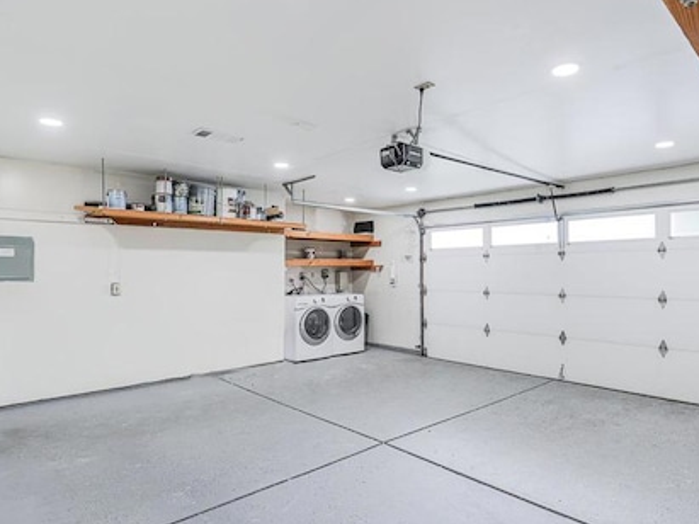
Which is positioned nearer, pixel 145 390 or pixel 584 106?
pixel 584 106

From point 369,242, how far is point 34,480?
561cm

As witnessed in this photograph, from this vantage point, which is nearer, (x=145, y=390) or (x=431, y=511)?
(x=431, y=511)

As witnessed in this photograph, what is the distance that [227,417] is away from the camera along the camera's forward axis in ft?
13.6

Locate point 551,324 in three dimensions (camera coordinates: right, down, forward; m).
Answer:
(2.49, 0.76, 5.42)

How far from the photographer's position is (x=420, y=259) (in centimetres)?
713

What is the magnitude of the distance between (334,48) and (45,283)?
3989 mm

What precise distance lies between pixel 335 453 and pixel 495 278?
3697 mm

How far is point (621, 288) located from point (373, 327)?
411cm

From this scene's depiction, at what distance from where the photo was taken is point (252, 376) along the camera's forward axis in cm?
569

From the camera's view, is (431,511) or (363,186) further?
(363,186)

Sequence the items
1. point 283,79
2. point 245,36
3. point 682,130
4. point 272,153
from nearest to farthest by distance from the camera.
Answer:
1. point 245,36
2. point 283,79
3. point 682,130
4. point 272,153

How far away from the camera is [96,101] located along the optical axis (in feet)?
10.1

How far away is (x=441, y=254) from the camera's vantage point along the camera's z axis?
684 centimetres

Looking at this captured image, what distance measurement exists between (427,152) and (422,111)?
3.34ft

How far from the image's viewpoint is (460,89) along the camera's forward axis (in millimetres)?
2691

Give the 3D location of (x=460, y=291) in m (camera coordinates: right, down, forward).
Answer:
(1.63, 0.43, 6.55)

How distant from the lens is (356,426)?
12.5 ft

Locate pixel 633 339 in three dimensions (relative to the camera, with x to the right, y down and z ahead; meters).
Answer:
(3.06, 0.83, 4.69)

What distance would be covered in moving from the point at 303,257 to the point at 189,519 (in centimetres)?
523

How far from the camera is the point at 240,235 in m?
6.10

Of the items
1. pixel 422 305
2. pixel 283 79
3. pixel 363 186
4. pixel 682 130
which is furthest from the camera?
pixel 422 305

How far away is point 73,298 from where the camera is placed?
4864 millimetres
